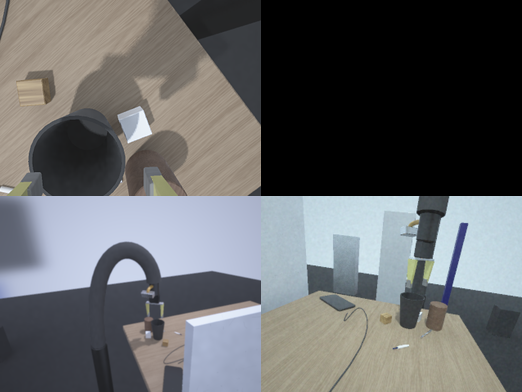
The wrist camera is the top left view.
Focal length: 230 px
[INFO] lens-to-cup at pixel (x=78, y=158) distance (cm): 25.8
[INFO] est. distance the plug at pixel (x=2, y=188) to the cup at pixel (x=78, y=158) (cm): 11.3
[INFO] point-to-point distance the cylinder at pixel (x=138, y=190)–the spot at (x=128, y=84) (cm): 12.4
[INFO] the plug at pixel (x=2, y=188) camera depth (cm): 27.6
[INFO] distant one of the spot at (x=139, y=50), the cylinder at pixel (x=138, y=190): spot at (x=139, y=50)
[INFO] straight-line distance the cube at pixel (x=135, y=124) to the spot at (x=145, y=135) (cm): 1.7
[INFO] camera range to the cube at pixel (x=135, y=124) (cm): 25.9
